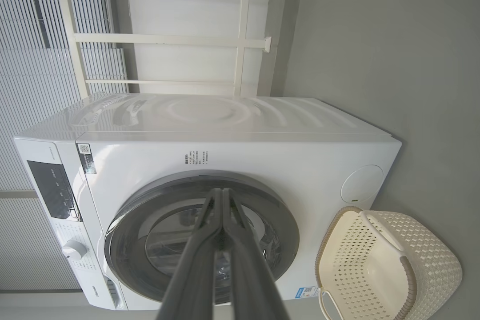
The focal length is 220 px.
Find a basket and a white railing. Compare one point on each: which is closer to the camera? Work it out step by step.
Basket: pixel (389, 269), depth ≈ 51.1 cm
White railing: pixel (241, 42), depth ≈ 101.8 cm
Compare the depths: 51.1 < 101.8
Closer: basket
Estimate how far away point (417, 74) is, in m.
0.427
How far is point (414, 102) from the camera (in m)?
0.435
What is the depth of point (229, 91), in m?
1.165
